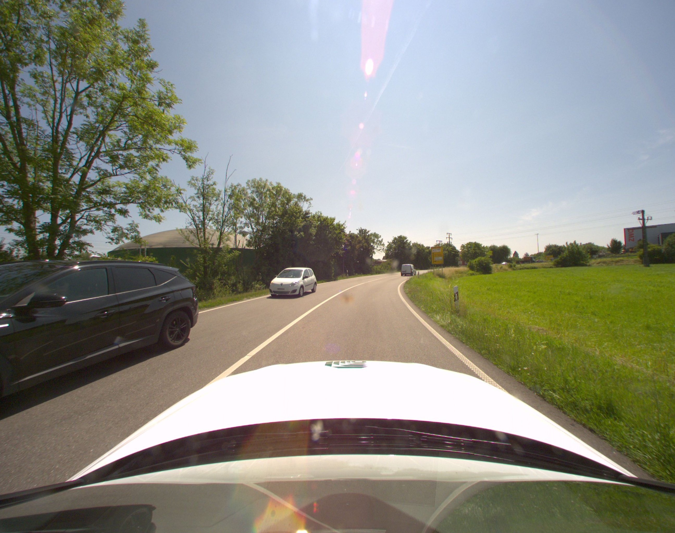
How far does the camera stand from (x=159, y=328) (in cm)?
439

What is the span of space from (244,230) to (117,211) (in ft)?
37.4

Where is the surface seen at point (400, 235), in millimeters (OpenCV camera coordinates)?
(14322, -7164, 61872)

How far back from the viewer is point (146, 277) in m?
4.76

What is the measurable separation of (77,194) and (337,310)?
8.08 m

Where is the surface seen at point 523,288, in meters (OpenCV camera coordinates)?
(16.21, 2.07, 22.60)

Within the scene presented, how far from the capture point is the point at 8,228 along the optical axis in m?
7.42

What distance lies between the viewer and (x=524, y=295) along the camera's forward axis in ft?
60.3

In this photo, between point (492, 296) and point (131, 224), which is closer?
point (131, 224)

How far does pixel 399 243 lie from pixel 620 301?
47311 mm

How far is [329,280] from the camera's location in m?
25.7

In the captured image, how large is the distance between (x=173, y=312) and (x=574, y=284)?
101 ft

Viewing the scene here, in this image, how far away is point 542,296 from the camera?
17.3 meters

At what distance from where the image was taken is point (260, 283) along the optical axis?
1749 cm

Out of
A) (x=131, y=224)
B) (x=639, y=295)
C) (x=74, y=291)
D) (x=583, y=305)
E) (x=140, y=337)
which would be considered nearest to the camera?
(x=74, y=291)

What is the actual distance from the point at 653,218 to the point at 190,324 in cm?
9516

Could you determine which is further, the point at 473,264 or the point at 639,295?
the point at 473,264

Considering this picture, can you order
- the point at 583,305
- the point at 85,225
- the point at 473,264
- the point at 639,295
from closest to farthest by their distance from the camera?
the point at 85,225, the point at 583,305, the point at 639,295, the point at 473,264

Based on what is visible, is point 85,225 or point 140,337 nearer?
point 140,337

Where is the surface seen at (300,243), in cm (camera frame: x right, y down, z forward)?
(-391, -193, 2357)

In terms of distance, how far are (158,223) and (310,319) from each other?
7.42 meters

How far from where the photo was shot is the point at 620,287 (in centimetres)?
1999

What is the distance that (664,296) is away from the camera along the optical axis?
1497 cm
